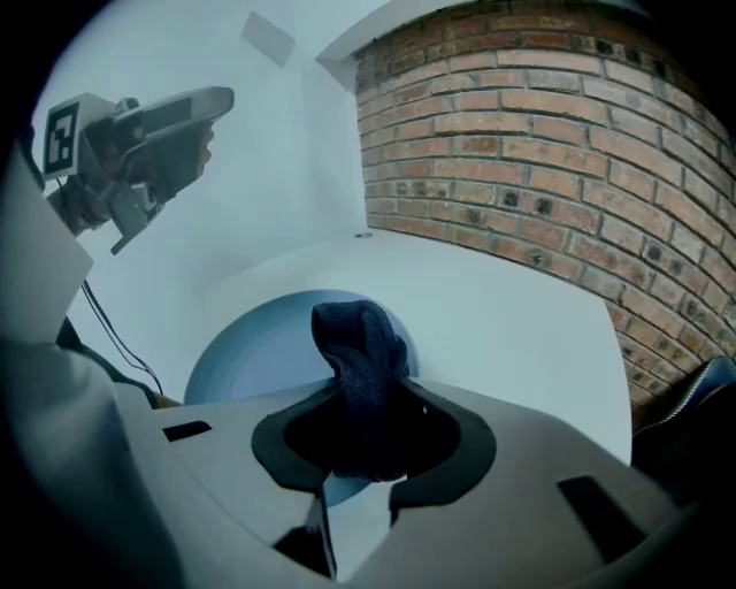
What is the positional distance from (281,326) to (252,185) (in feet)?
1.422

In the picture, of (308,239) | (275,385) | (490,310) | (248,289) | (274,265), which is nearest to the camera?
(275,385)

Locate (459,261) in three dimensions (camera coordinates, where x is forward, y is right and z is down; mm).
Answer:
(384, 206, -71)

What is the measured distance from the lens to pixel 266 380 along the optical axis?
16.4cm

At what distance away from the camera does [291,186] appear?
1.516 ft

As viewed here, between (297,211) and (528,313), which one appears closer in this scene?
(528,313)

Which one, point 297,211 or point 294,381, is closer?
point 294,381

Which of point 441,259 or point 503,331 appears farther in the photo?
point 441,259

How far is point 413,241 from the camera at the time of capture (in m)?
0.519

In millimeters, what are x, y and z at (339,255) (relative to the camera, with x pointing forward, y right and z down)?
(457, -87, -96)

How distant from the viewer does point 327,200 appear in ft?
1.827

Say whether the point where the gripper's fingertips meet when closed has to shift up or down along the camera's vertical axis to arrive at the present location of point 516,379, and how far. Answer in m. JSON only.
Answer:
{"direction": "down", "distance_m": 0.042}

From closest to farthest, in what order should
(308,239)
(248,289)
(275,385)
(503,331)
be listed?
1. (275,385)
2. (503,331)
3. (248,289)
4. (308,239)

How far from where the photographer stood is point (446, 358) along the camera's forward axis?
0.183 meters

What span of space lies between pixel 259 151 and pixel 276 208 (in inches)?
7.06

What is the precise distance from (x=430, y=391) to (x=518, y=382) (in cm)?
14.9

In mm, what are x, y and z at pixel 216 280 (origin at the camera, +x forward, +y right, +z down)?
(400, -444, -33)

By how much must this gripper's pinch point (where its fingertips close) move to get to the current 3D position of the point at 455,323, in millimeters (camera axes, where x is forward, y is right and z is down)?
(119, 123, -9)

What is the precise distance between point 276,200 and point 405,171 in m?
0.405

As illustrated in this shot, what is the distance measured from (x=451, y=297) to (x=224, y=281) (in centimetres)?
55.7

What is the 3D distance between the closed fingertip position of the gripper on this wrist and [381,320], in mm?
37

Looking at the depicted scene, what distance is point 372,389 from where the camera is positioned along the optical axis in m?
0.087

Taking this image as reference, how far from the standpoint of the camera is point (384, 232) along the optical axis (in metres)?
0.613

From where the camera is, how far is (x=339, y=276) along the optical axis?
1.176 ft

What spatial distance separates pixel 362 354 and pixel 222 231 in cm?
52.9

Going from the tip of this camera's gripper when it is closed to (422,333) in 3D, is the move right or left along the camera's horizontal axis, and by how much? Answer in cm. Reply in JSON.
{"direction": "right", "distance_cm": 7.2}

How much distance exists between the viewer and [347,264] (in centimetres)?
40.7
